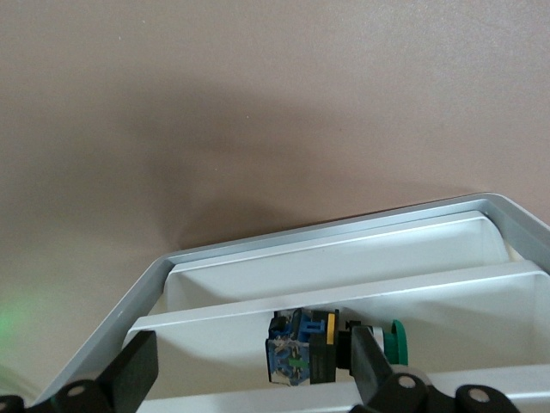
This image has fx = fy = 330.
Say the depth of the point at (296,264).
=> 0.254 m
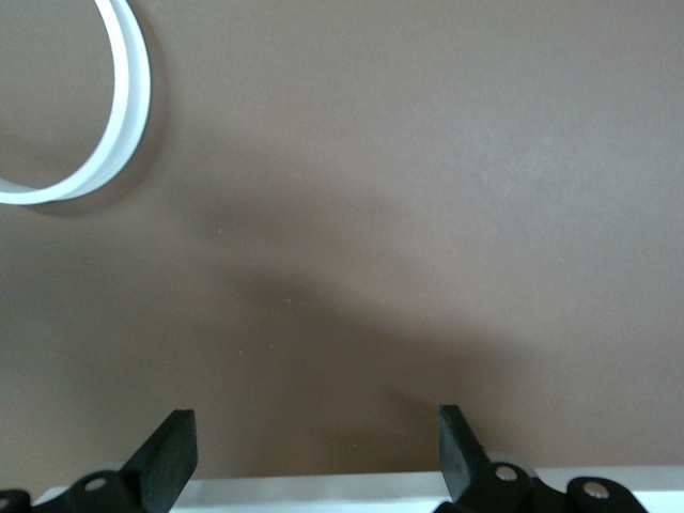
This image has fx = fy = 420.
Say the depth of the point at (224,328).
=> 0.282 m
